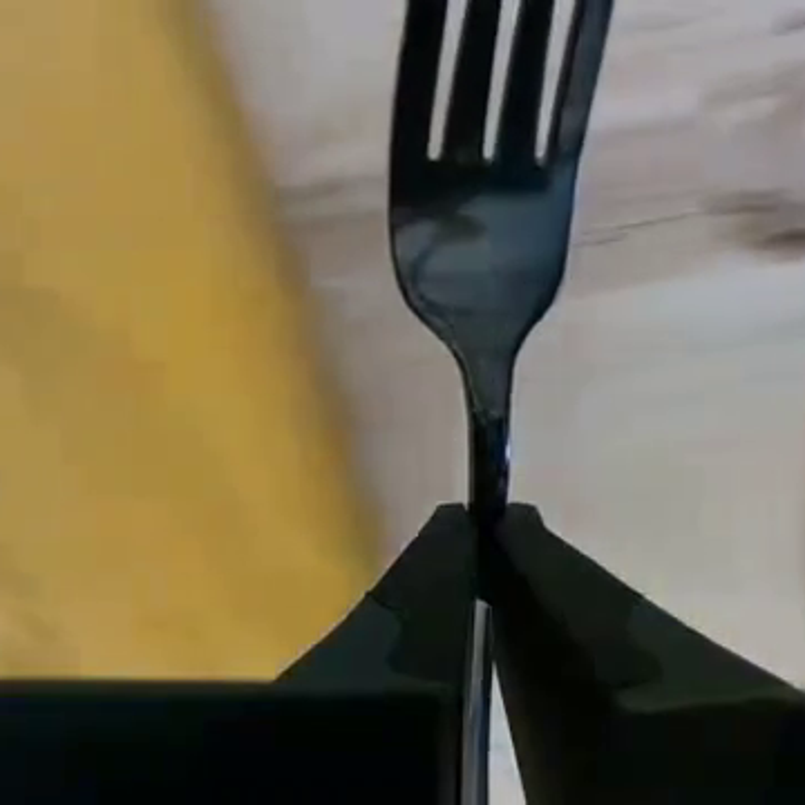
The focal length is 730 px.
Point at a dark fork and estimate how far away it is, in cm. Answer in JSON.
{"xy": [479, 204], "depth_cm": 10.3}
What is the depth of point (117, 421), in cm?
19.2
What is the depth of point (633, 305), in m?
0.187
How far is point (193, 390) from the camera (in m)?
0.189
